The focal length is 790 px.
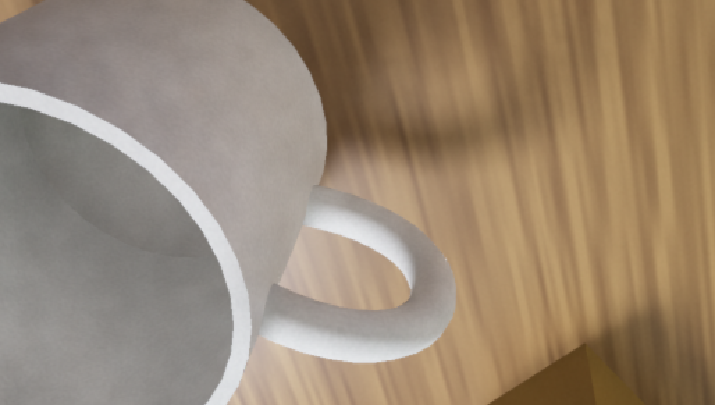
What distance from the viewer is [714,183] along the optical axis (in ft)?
0.630

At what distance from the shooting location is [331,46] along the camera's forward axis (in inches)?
7.49

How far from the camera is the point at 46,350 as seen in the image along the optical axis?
0.592ft

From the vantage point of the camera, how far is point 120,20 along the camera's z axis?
0.154 metres

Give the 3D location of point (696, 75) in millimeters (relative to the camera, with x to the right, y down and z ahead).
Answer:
(80, -30, 180)

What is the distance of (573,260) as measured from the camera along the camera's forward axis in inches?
8.19

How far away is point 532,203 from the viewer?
0.202m

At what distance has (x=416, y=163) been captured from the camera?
7.92 inches

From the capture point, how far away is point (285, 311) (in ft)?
0.484

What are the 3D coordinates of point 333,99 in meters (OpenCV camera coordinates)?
(-0.006, -0.025, 0.196)
